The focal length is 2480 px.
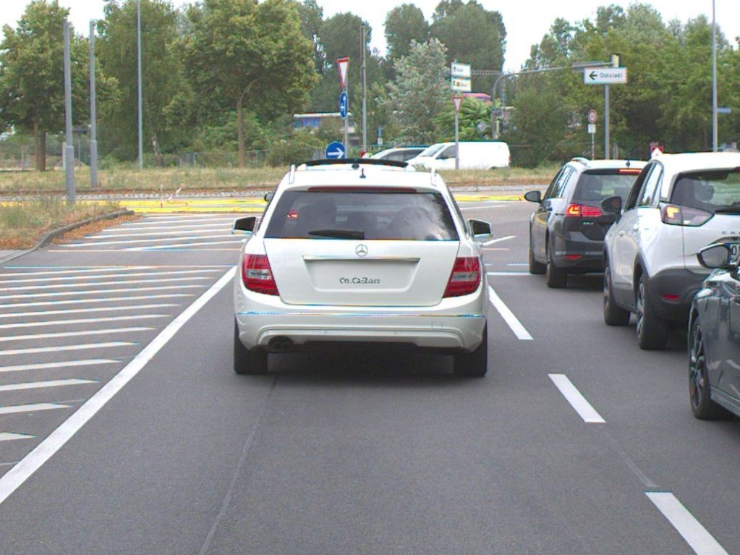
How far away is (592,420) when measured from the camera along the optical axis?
14787 mm

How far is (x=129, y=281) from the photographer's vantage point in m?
27.9

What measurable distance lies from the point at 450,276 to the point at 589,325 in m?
6.19

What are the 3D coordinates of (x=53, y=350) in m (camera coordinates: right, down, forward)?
(-2.43, 0.56, 19.04)

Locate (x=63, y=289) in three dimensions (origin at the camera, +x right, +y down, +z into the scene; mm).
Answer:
(-3306, 122, 26762)

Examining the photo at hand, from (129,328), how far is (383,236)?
556 centimetres

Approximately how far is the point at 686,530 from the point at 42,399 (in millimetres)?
6038

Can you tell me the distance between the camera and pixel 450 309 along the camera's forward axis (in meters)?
16.4

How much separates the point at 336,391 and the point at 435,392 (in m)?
0.66

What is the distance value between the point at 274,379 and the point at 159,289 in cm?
1005

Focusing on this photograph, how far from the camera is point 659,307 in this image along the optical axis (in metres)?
20.2

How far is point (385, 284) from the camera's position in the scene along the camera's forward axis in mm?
16295

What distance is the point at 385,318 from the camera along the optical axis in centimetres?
1629

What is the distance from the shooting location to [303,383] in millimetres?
16630

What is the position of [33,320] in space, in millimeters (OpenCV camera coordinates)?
(-3021, 377, 22315)

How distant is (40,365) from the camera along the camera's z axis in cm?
1763

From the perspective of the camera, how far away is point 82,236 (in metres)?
37.3
